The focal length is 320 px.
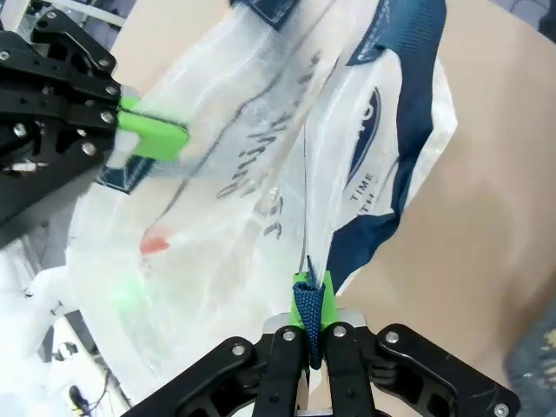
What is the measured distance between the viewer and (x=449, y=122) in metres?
0.265

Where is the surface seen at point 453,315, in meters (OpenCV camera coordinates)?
(0.199, 0.108, 0.302)

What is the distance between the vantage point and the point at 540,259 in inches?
9.94

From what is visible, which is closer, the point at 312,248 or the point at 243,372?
the point at 243,372

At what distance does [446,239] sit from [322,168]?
259 mm

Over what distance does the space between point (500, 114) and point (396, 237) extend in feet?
0.612

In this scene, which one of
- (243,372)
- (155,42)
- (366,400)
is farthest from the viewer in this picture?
(155,42)

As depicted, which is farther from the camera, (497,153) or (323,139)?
(497,153)

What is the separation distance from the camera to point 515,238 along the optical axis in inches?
10.57

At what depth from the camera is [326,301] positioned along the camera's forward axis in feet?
0.392

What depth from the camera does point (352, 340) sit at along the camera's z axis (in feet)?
0.319

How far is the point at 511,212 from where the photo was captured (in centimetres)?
27.1

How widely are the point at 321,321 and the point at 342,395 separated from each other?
4.2 cm

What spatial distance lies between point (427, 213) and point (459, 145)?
3.28 inches

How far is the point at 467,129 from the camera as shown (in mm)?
292

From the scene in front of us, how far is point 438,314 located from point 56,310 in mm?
679

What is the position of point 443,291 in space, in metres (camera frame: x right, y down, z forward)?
(0.187, 0.080, 0.309)

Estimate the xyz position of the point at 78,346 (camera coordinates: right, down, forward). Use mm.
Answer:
(-597, 392, 790)

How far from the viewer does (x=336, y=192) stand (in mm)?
118

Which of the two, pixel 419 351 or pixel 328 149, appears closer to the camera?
pixel 419 351

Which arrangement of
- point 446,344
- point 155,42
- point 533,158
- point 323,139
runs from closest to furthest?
point 323,139 → point 533,158 → point 446,344 → point 155,42

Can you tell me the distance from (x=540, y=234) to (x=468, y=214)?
0.091 metres

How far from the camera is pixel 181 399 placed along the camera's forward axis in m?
0.074
